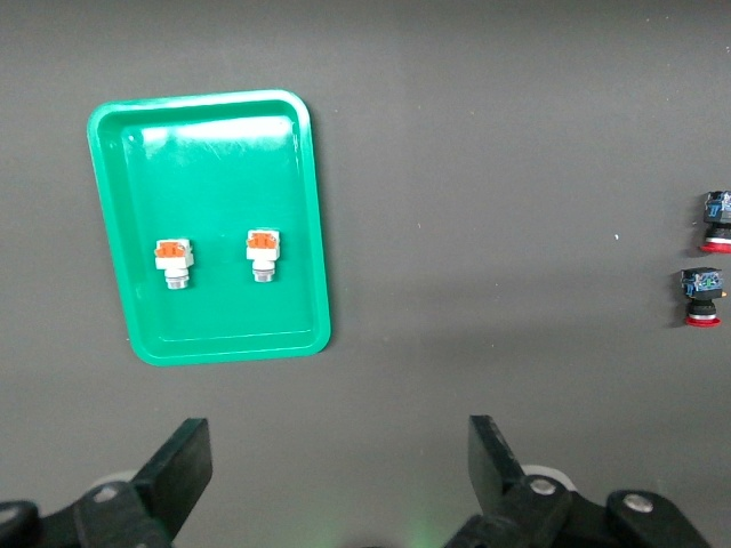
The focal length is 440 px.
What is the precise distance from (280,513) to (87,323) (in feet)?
1.297

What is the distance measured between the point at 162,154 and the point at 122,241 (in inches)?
4.71

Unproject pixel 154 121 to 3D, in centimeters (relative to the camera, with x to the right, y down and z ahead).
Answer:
(-26.2, -19.3, 53.8)

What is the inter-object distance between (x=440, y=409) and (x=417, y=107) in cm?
41.1

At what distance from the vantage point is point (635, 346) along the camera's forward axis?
0.618 meters

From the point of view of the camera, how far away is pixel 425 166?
0.559 m

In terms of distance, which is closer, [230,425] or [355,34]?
[355,34]

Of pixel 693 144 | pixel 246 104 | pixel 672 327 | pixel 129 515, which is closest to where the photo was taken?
pixel 129 515

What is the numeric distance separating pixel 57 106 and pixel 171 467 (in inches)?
23.22

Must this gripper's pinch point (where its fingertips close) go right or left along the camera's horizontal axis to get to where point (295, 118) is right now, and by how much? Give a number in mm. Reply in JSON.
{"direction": "left", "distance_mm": 78}

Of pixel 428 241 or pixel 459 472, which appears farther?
pixel 459 472

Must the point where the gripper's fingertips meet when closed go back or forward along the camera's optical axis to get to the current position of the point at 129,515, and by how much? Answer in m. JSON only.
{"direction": "back", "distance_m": 0.067}

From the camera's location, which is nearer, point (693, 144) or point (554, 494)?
point (554, 494)

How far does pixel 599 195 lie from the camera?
569 millimetres

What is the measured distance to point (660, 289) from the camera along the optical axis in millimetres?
599

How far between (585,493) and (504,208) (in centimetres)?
46.0

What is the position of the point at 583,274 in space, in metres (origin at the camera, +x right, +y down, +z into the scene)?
(0.288, -0.006, 0.593)

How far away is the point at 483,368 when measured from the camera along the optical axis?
622mm

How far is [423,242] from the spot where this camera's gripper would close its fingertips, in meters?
0.439

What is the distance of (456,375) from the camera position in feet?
2.048

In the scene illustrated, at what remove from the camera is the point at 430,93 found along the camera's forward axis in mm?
539

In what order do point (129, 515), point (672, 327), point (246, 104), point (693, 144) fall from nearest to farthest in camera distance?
point (129, 515) → point (246, 104) → point (693, 144) → point (672, 327)

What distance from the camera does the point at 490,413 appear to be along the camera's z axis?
2.095 ft

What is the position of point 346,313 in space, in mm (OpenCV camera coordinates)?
(-30, 47, 602)

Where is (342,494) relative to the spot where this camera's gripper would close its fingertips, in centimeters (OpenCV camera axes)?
(-3.0, 26.5, 50.3)

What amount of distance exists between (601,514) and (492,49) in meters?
0.548

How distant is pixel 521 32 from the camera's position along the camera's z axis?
0.524 meters
